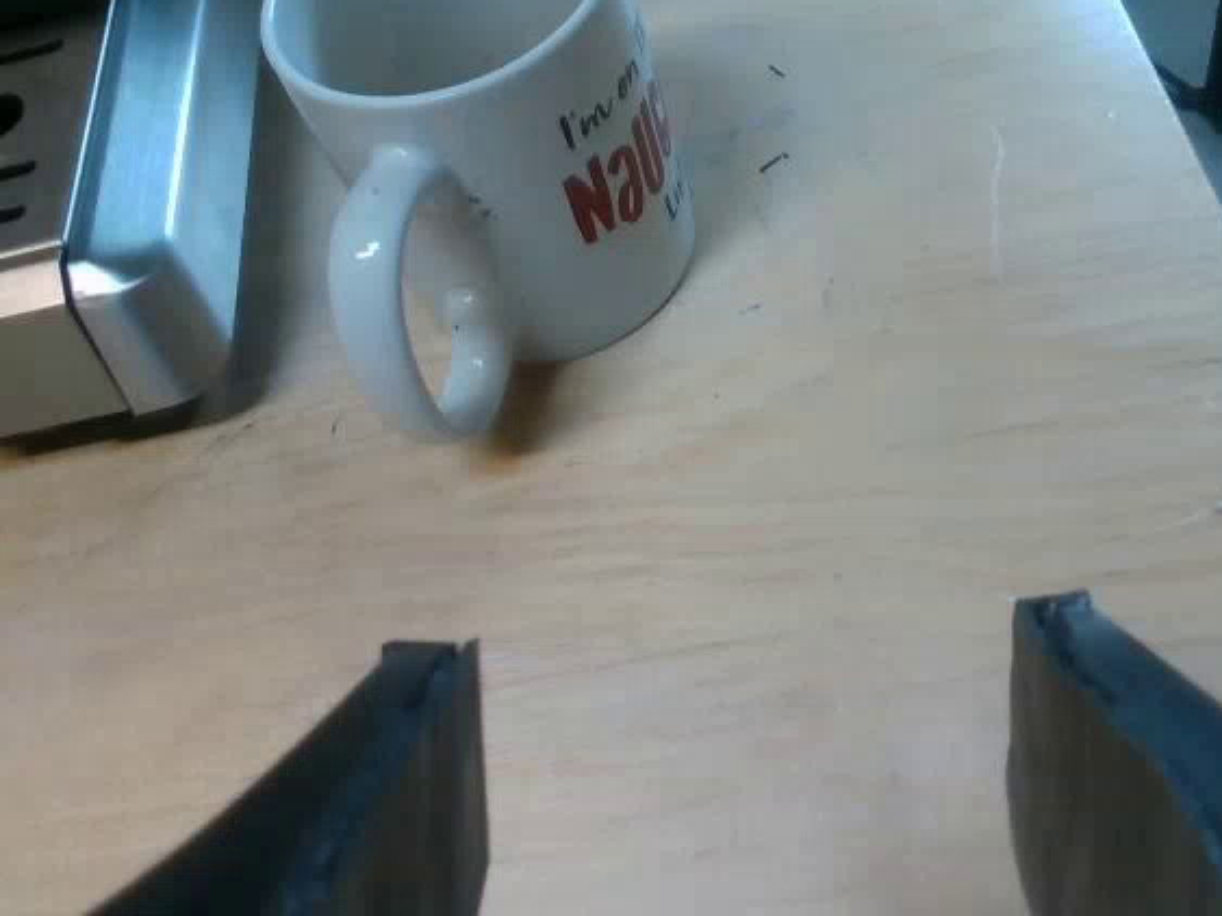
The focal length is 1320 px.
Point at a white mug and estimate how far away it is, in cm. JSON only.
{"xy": [487, 135], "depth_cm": 28.4}
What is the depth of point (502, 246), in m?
0.312
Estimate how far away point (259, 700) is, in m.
0.311
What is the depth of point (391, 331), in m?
0.278
